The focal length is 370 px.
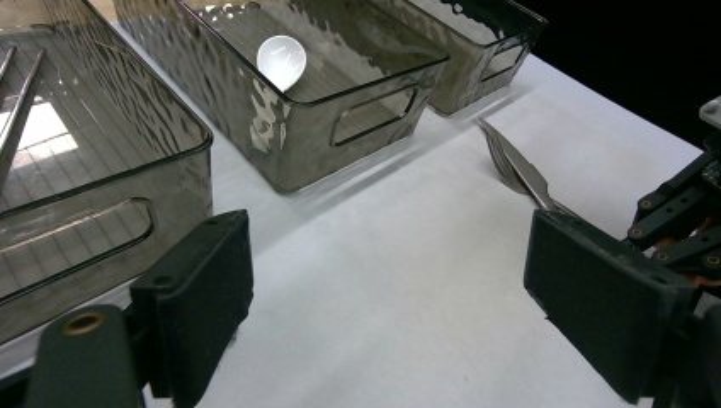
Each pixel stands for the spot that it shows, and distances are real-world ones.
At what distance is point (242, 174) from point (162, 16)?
0.423 feet

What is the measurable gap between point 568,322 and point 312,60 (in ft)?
1.14

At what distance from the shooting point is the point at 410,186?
29.2 cm

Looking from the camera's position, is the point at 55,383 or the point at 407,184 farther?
the point at 407,184

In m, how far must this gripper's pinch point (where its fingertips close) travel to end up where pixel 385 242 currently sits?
0.14

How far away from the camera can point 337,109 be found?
0.22 meters

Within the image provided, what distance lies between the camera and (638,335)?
0.07 metres

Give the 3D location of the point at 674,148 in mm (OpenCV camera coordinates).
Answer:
(383, -68, 447)

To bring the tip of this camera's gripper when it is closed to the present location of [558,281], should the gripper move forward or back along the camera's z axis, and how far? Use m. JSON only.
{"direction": "back", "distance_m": 0.028}

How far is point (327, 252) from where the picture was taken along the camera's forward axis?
233mm

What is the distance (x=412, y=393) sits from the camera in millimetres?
191

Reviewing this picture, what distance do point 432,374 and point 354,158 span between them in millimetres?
159

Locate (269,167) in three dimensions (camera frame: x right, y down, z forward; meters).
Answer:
(-0.060, -0.024, 0.245)

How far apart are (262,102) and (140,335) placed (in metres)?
0.17

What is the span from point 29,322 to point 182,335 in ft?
0.50

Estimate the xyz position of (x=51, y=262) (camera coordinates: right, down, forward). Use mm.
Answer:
(-156, 29, 185)

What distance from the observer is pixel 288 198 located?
254 millimetres

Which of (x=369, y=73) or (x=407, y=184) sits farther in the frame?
(x=369, y=73)

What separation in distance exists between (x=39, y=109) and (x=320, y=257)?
0.21m

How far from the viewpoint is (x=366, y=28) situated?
0.33m

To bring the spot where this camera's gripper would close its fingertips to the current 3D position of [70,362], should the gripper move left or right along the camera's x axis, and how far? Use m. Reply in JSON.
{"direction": "left", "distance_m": 0.050}

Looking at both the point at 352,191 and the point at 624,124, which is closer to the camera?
the point at 352,191

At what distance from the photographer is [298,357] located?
0.617ft

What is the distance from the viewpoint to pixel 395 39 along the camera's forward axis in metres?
0.31

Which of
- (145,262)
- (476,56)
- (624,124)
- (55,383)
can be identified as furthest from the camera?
(624,124)

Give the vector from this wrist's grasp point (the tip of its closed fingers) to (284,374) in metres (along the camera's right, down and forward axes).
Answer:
(-0.047, 0.077, 0.068)

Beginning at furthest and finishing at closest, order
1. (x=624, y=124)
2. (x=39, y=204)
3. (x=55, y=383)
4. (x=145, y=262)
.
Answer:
(x=624, y=124) > (x=145, y=262) > (x=39, y=204) > (x=55, y=383)
